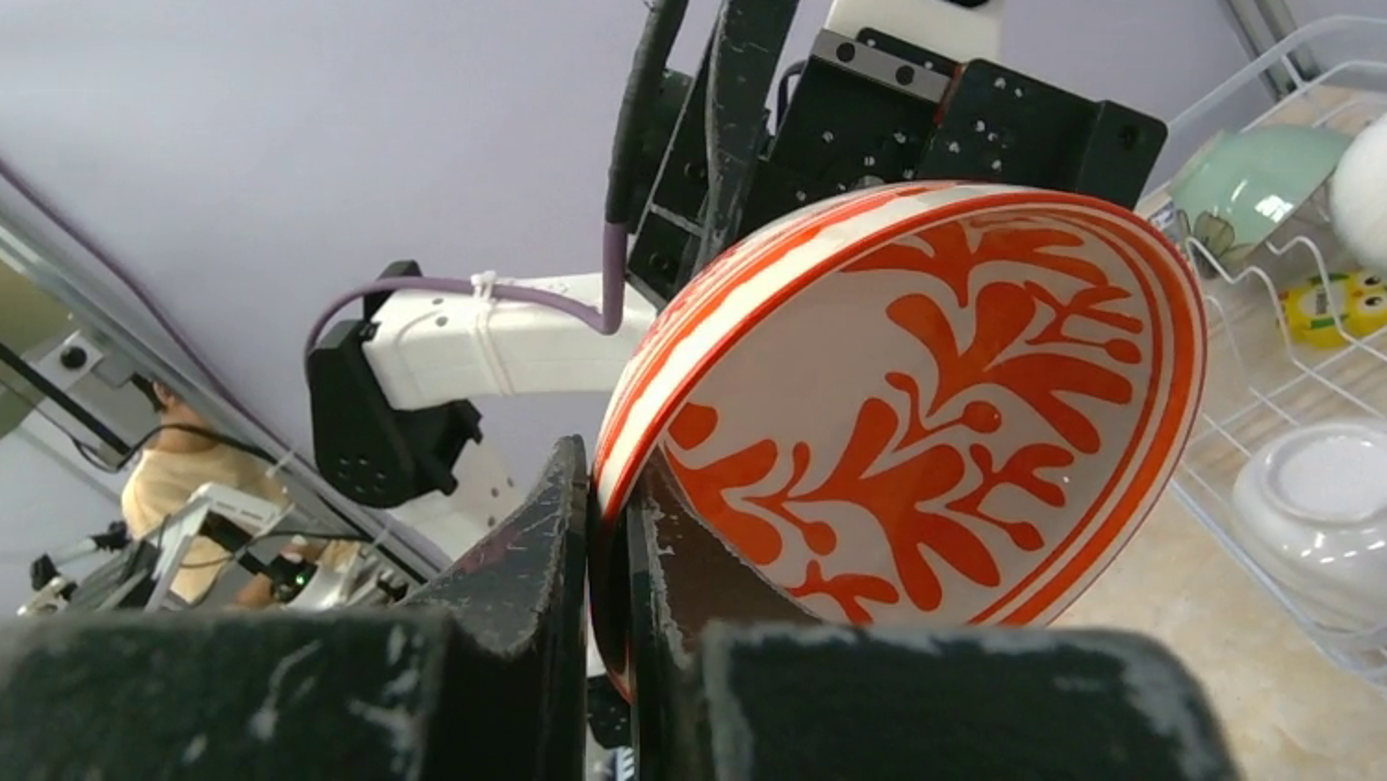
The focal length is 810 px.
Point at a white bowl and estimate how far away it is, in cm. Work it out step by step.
Pixel: (1326, 494)
Endpoints: (1327, 423), (1327, 624)
Size in the image = 624 − 423 = 201 px
True size ≈ 9.8 cm
Depth = focal length × true size / size in the image = 810 × 9.8 / 201 = 39.5 cm
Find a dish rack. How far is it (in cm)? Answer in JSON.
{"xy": [1282, 383], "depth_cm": 52.2}
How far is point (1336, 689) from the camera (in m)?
0.391
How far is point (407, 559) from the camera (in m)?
0.827
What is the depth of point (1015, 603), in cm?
15.8
